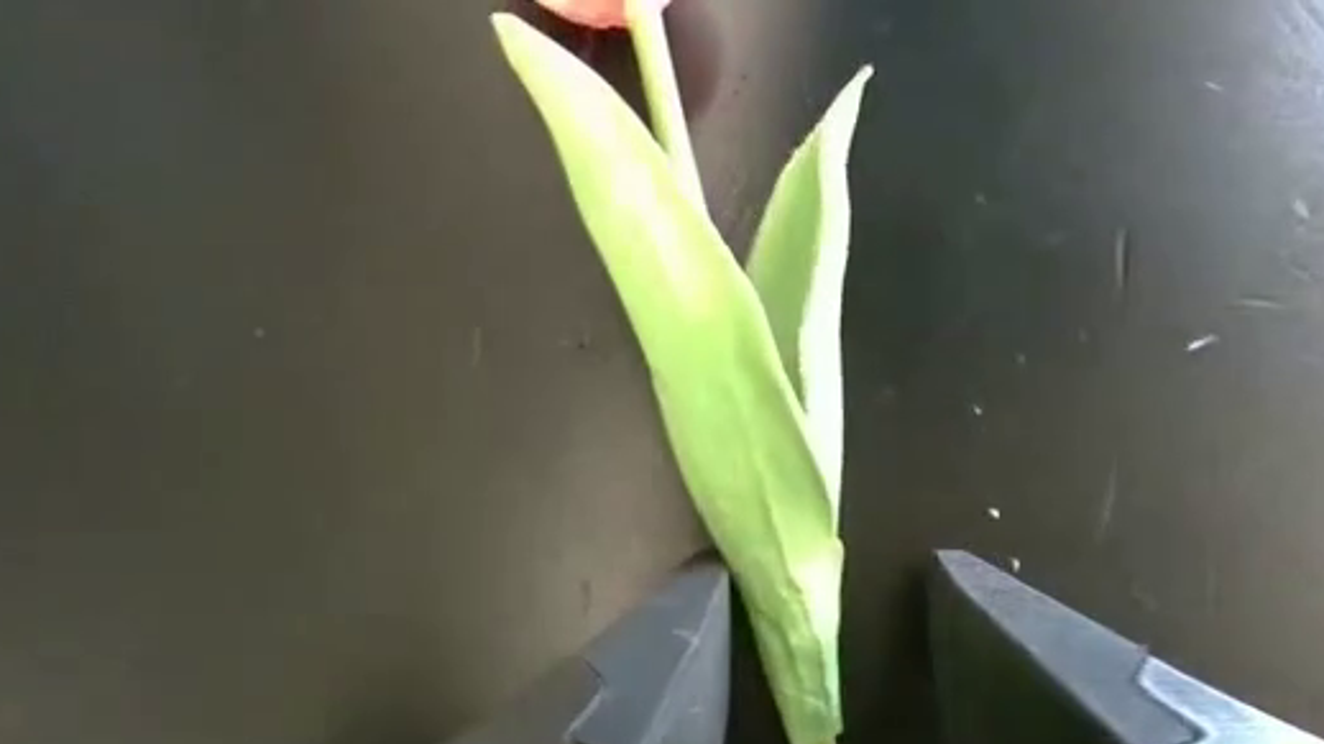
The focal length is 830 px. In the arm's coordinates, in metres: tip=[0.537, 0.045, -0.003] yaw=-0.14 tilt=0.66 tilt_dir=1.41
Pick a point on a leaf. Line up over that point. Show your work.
Leaf: pixel (773, 576)
Spot straight below the gripper: (849, 592)
Error right in the picture ~ -0.010 m
Error up in the picture ~ 0.001 m
Picture right, in the arm's axes = (cos(yaw), sin(yaw)) = (cos(-0.14), sin(-0.14)) = (0.990, -0.140)
Picture up, in the arm's axes = (-sin(yaw), cos(yaw)) = (0.140, 0.990)
Move = error right * picture right + error up * picture up = -0.010 * (0.990, -0.140) + 0.001 * (0.140, 0.990) = (-0.010, 0.002) m
Goal = tip + move = (0.537, 0.045) + (-0.010, 0.002) = (0.527, 0.047) m
Length of the move = sqrt((-0.010)**2 + 0.002**2) = 0.010 m
Already lined up (within 0.02 m)? 0.010 < 0.02, so yes
